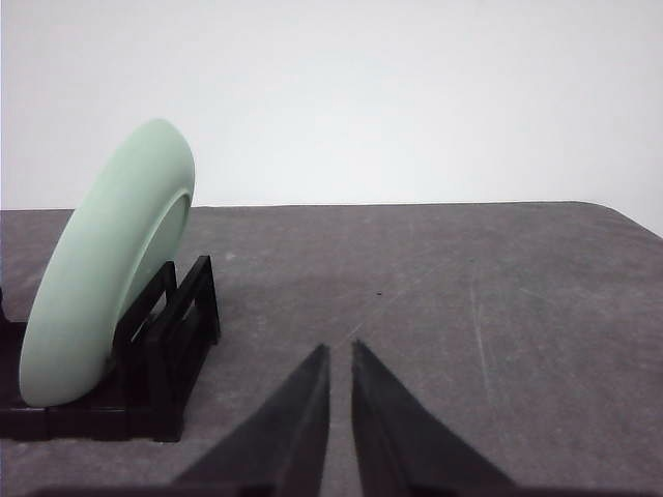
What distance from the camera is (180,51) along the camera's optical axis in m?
0.656

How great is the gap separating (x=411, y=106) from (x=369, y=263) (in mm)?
280

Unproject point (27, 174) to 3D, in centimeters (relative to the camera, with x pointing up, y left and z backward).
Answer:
(11.1, 47.9, -71.9)

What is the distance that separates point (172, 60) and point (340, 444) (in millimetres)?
580

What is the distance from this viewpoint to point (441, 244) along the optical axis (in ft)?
1.948

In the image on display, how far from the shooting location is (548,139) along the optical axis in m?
0.717

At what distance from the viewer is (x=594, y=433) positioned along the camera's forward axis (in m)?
0.306

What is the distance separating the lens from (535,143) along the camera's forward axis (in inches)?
28.28

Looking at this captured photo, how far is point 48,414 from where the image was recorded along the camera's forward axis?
0.975 feet

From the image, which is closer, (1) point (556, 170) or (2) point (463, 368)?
(2) point (463, 368)

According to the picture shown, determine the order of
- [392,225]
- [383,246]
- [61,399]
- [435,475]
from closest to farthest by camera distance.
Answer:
[435,475]
[61,399]
[383,246]
[392,225]

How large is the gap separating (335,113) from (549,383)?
485 millimetres

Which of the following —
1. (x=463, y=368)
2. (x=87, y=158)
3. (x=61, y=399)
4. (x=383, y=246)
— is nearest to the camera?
(x=61, y=399)

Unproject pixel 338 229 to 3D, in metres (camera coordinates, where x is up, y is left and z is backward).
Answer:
(0.025, 0.003, -0.645)

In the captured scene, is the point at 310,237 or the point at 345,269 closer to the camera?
the point at 345,269

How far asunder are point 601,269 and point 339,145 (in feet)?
1.284

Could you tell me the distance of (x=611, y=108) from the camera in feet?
2.293

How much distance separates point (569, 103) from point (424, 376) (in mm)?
534

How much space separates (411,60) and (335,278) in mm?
354

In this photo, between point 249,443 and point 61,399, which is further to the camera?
point 61,399

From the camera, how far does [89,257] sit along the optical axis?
0.755ft

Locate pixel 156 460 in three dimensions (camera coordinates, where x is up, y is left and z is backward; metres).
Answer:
(-0.131, 0.112, -0.288)

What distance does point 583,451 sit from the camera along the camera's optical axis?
0.960ft
